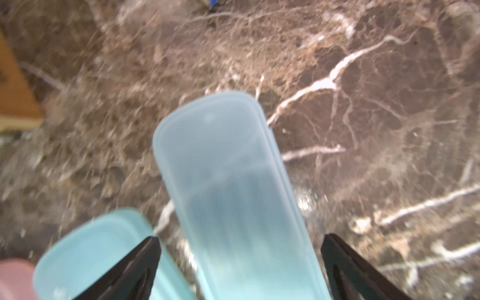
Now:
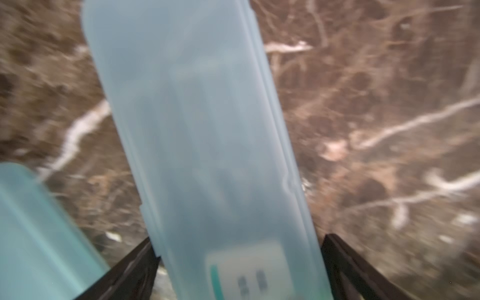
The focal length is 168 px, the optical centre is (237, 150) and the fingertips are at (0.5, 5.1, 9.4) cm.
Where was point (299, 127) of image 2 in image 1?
[335, 208]
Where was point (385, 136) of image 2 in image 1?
[401, 215]
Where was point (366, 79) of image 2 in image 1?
[386, 172]
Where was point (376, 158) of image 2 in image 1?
[394, 231]
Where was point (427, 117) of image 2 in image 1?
[433, 201]
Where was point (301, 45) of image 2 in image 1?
[338, 148]
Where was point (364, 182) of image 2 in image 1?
[384, 250]
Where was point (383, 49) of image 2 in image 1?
[399, 151]
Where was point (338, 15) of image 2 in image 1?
[366, 126]
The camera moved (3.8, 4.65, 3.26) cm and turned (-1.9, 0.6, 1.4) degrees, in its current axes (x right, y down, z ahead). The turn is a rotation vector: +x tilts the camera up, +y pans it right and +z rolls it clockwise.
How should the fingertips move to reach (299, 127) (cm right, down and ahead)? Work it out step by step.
Same point in image 1: (335, 208)
Lens distortion: small, but non-square pixels can throw off triangulation
Estimated depth ≈ 9.6 cm
Right of the camera = (x − centre x) × depth / focal length = (299 − 237) × 9.6 / 168 = 3.5 cm
Down from the camera = (y − centre y) × depth / focal length = (127 − 150) × 9.6 / 168 = -1.3 cm
From the fingertips = (right, down, depth) − fingertips = (3.5, -1.3, 9.6) − (0.5, 5.1, 9.4) = (3.0, -6.4, 0.2) cm
Between the fingers? no
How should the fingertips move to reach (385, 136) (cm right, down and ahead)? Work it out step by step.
Same point in image 1: (401, 215)
Lens distortion: small, but non-square pixels can throw off triangulation
Estimated depth ≈ 9.8 cm
Right of the camera = (x − centre x) × depth / focal length = (385 − 237) × 9.8 / 168 = 8.6 cm
Down from the camera = (y − centre y) × depth / focal length = (136 − 150) × 9.8 / 168 = -0.8 cm
From the fingertips = (right, down, depth) − fingertips = (8.6, -0.8, 9.8) − (0.5, 5.1, 9.4) = (8.1, -5.9, 0.4) cm
Between the fingers? no
